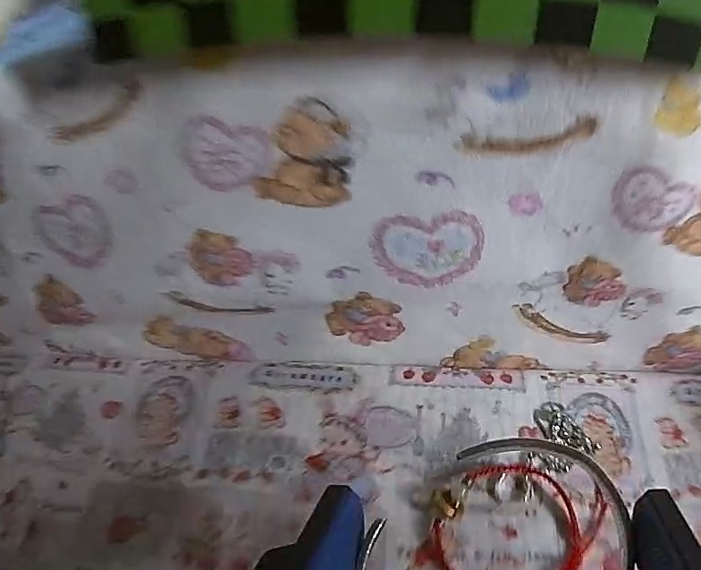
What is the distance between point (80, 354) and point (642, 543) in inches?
10.45

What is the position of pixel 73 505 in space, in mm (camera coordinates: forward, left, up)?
(199, 123, -85)

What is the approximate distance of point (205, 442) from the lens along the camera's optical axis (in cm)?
21.6

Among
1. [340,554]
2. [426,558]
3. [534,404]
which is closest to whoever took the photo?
[340,554]

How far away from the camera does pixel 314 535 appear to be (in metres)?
0.093

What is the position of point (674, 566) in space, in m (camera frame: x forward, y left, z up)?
(0.072, -0.053, -0.048)

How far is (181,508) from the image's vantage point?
0.194 metres

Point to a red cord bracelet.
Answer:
(514, 538)

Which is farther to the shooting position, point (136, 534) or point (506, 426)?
point (506, 426)

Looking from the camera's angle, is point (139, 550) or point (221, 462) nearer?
point (139, 550)

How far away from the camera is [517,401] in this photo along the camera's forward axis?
0.229 metres

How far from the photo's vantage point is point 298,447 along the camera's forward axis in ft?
0.700

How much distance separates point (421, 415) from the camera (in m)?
0.225

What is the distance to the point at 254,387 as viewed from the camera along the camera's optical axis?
23.8 cm

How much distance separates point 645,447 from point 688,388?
0.048 metres

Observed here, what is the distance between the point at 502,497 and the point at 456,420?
4.0 cm

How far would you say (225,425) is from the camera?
0.222 metres
